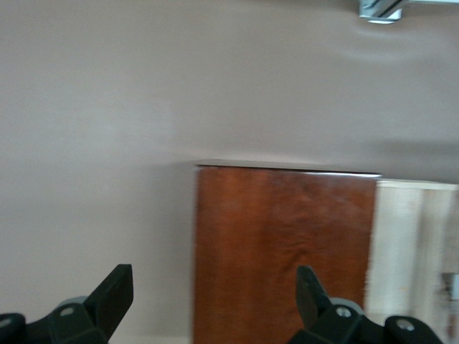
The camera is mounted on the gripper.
Prompt: how far do the fingers have to go forward to get to the box at (282, 251)
In inches, please. Reply in plain English.
Response: Ignoring sideways offset, the box at (282, 251) is ahead of the fingertips along the gripper's axis by 8.9 inches.

Prompt: gripper has to go left to reach the box at (282, 251)? (yes/no)
Response: No.

